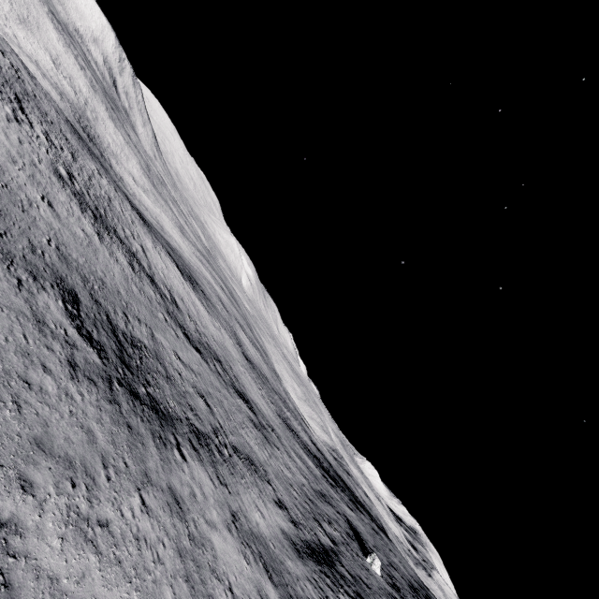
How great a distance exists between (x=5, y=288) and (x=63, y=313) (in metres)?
2.35

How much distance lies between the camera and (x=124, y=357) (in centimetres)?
1524

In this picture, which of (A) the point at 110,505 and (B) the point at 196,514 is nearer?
(A) the point at 110,505

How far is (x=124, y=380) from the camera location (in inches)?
543

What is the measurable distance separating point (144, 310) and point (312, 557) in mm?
20609

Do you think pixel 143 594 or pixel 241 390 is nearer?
pixel 143 594

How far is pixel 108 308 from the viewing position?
17.2 metres

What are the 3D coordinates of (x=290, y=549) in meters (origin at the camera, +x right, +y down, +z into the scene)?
(-0.53, 15.01, 17.95)

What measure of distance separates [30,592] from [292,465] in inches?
1172

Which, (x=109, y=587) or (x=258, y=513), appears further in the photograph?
(x=258, y=513)

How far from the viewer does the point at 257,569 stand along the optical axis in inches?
533

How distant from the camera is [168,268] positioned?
39.1 m

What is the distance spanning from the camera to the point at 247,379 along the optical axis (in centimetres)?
4294

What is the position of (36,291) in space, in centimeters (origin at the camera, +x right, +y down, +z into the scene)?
(-1083, -33, 1236)

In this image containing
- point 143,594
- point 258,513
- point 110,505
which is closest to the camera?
point 143,594

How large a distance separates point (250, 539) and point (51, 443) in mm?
10976

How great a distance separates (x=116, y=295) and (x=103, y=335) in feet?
17.9

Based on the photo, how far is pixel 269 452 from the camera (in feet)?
92.0

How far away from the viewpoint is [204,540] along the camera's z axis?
11742mm

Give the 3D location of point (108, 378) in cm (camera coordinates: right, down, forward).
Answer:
(-820, 339, 1283)

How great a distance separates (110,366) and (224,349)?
27637 mm

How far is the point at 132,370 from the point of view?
1511cm

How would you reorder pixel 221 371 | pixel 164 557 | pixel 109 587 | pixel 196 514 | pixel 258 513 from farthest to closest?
pixel 221 371, pixel 258 513, pixel 196 514, pixel 164 557, pixel 109 587
